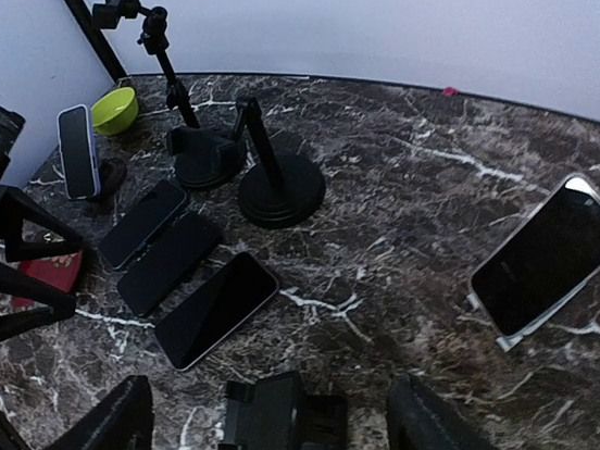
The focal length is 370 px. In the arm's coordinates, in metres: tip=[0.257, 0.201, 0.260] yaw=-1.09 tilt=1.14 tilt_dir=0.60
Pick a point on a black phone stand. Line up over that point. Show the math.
Black phone stand: pixel (279, 427)
Spot straight below the gripper: (340, 437)
Error right in the picture ≈ -0.029 m
Error up in the picture ≈ 0.004 m
Picture right, in the arm's axes = (cos(yaw), sin(yaw)) = (cos(-1.09), sin(-1.09)) = (0.462, -0.887)
Picture up, in the arm's axes = (-sin(yaw), cos(yaw)) = (0.887, 0.462)
Move = error right × picture right + error up × picture up = -0.029 × (0.462, -0.887) + 0.004 × (0.887, 0.462) = (-0.010, 0.028) m
New position = tip + move = (0.257, 0.201) + (-0.010, 0.028) = (0.247, 0.229) m
Distance to move = √((-0.010)² + 0.028²) = 0.030 m
Lined up before moving (within 0.02 m)? 0.030 ≥ 0.02, so no
